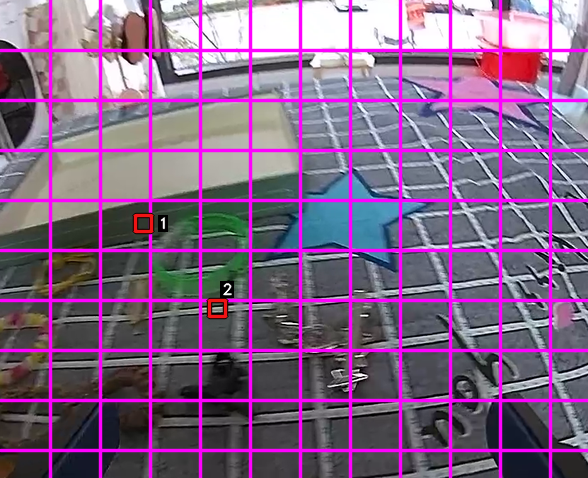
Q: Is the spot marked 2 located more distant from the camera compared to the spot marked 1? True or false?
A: false
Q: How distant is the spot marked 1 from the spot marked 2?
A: 105 mm
